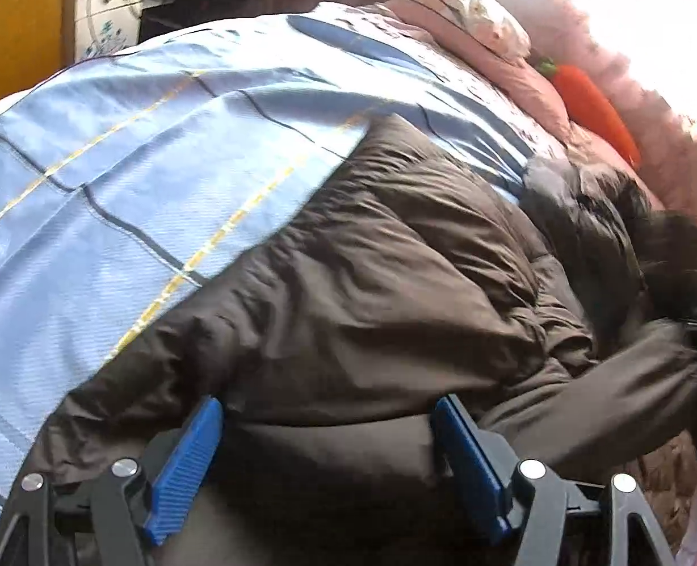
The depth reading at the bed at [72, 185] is 16.9 centimetres.
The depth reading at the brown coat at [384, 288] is 12.8 centimetres.
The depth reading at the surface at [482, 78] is 76.1 centimetres.
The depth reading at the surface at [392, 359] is 11.7 centimetres.
